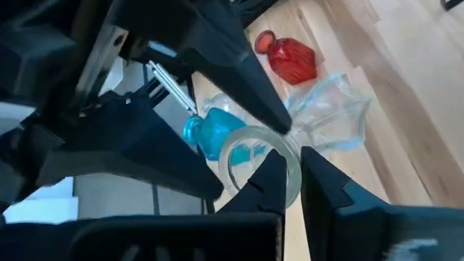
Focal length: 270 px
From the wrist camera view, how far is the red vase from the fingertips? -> Approximately 0.316 metres.
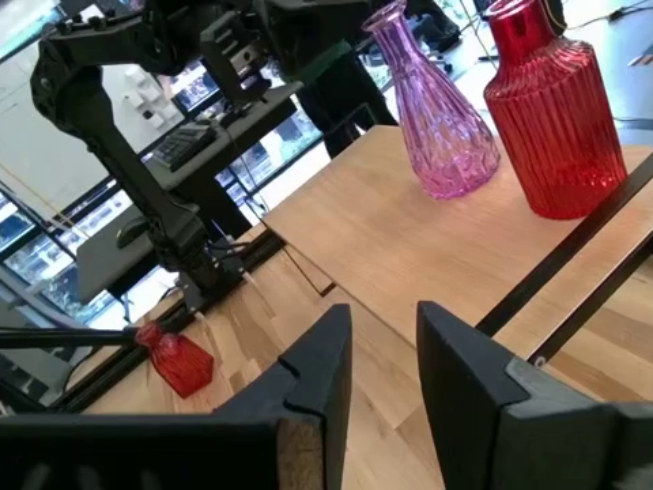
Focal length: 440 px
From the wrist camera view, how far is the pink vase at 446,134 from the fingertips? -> Approximately 0.259 metres.
